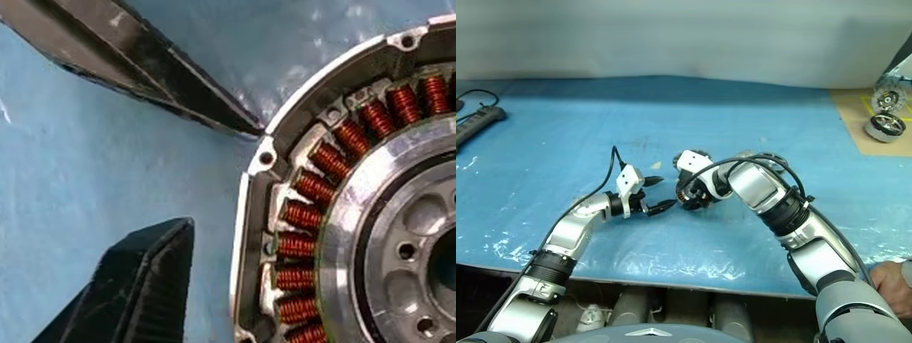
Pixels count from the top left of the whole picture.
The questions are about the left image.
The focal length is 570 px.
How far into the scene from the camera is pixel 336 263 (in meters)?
0.113

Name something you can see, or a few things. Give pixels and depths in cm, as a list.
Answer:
- motor housing [395,165]: 11.1 cm

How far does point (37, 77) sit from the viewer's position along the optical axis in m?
0.155

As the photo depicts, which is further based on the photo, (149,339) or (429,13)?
(429,13)

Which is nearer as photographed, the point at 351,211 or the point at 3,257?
the point at 351,211

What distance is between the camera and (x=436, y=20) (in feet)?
0.350

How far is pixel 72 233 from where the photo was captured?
146mm

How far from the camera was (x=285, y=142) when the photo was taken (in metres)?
0.116

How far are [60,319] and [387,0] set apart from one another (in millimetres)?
108

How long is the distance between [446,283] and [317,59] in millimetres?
62

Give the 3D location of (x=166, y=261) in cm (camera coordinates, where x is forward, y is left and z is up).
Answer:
(8.5, 0.9, -1.4)

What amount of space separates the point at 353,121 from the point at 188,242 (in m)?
0.043

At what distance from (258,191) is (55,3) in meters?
0.053

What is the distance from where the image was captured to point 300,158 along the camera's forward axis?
0.383 ft

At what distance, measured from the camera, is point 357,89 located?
11.9cm

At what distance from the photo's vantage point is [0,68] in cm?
15.8

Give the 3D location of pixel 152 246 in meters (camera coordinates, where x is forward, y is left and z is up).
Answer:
(0.086, 0.011, -0.011)

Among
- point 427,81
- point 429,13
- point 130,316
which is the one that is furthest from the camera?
point 429,13
